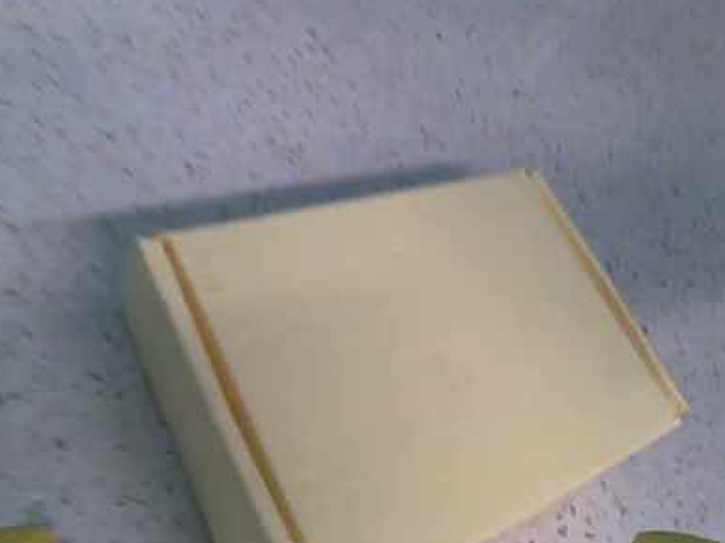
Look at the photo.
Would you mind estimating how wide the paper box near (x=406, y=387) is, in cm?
10.1 cm.
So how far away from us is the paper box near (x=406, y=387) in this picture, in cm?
19.4 cm.
